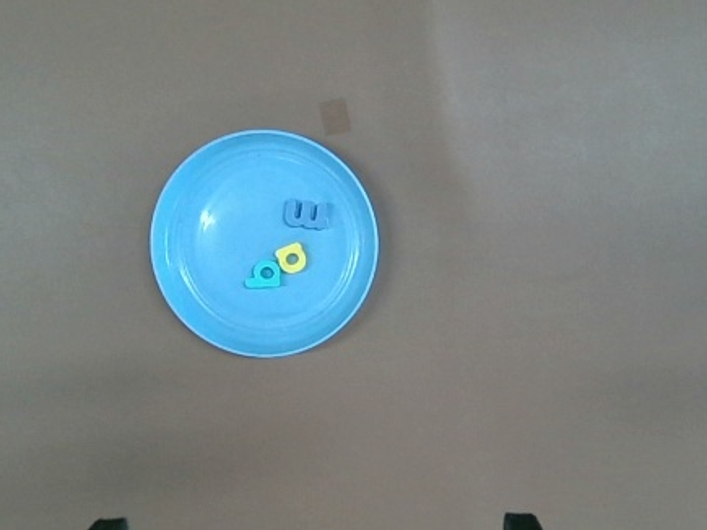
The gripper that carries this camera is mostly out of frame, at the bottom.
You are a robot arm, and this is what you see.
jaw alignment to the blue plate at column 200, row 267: 13.3 centimeters left, 4.7 centimeters up
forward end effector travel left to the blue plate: 40.8 centimeters
